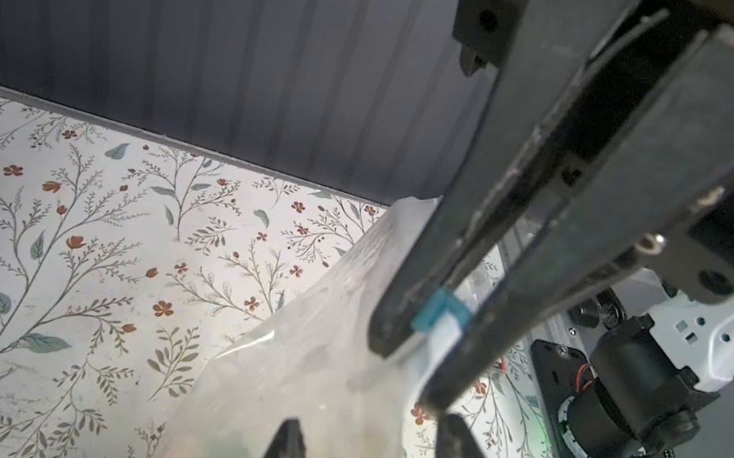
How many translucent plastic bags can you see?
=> Just one.
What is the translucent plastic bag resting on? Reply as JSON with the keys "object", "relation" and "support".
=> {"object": "translucent plastic bag", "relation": "on", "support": "floral-patterned surface"}
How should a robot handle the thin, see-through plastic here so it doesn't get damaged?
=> Grip it gently and avoid tearing it.
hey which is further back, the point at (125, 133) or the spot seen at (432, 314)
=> the point at (125, 133)
